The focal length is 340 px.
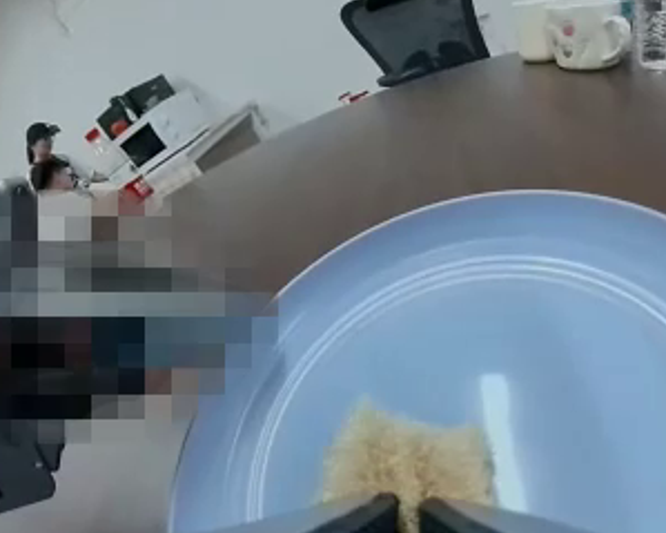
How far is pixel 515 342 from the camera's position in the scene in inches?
5.24

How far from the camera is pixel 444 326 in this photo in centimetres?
15.8

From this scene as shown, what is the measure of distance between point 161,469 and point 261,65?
2.74m

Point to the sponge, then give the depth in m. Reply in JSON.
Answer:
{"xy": [399, 444], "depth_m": 0.117}

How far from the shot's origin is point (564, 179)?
0.21 metres

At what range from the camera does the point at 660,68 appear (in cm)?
29.3

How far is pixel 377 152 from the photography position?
1.282 ft

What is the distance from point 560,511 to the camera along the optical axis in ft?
0.25

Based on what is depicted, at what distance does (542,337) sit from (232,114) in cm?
258.2

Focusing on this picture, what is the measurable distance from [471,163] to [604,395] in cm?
23.2

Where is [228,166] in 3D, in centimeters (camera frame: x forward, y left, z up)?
(73.8, 22.6, 21.7)

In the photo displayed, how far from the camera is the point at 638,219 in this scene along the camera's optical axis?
0.12 m

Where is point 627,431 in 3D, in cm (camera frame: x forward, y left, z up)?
(8.2, -10.3, -5.6)

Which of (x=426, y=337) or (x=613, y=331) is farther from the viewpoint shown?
(x=426, y=337)

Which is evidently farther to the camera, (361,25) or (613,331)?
(361,25)

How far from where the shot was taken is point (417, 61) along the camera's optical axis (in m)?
1.27

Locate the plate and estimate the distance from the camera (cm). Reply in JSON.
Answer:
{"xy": [638, 371], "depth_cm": 9.3}

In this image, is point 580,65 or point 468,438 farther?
point 580,65

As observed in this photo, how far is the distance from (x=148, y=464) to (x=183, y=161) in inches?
72.09
